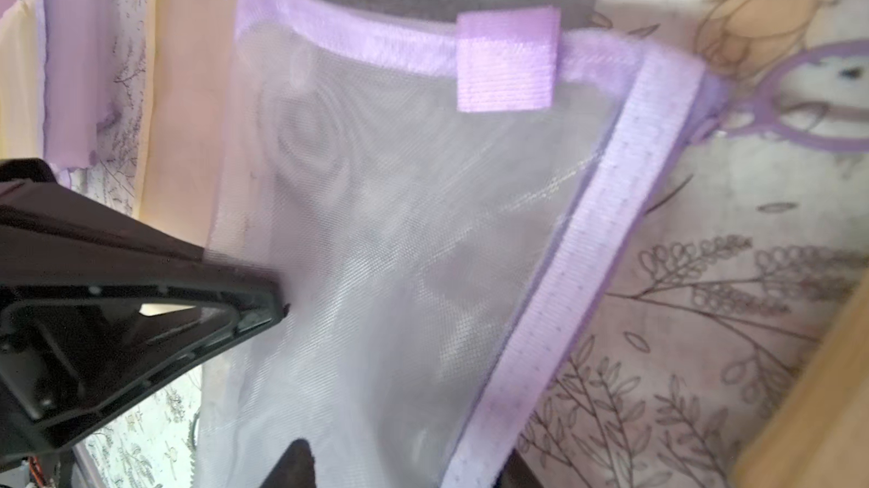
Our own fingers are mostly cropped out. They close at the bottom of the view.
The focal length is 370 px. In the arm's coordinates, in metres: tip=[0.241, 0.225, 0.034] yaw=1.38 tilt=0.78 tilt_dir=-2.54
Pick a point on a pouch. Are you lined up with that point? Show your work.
Pouch: at (389, 249)
Where the gripper would land if it went straight down: (442, 431)
Gap right in the image ~ -0.013 m
Gap up in the image ~ 0.053 m
Image right, in the arm's axes = (cos(yaw), sin(yaw)) = (cos(1.38), sin(1.38)) = (0.190, 0.982)
Image up, in the arm's axes = (-sin(yaw), cos(yaw)) = (-0.982, 0.190)
Move = gap right * image right + gap up * image up = -0.013 * (0.190, 0.982) + 0.053 * (-0.982, 0.190) = (-0.055, -0.003) m
Target = tip + move = (0.241, 0.225) + (-0.055, -0.003) = (0.186, 0.222) m
Length of the move = sqrt((-0.055)**2 + (-0.003)**2) = 0.055 m
Lined up (within 0.02 m)? 0.055 >= 0.02, so no
